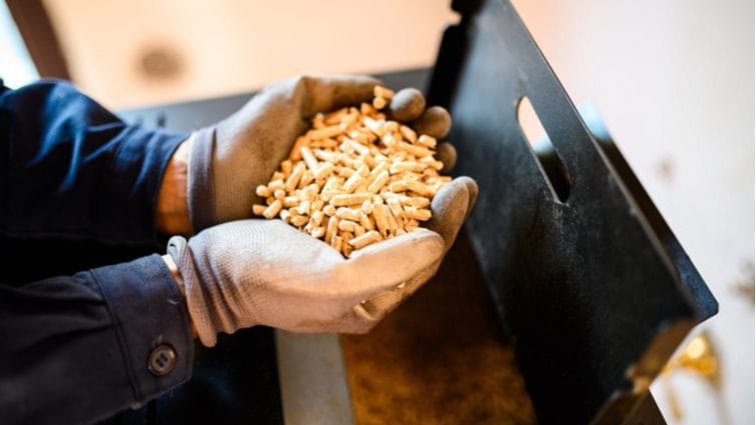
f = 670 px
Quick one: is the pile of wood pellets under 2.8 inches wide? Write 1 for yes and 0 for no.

0

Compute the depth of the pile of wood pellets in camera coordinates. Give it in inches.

Approximately 21.6 inches

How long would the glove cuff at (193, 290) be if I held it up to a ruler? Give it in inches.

Approximately 3.3 inches

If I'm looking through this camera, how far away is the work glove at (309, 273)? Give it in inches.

Approximately 18.6 inches

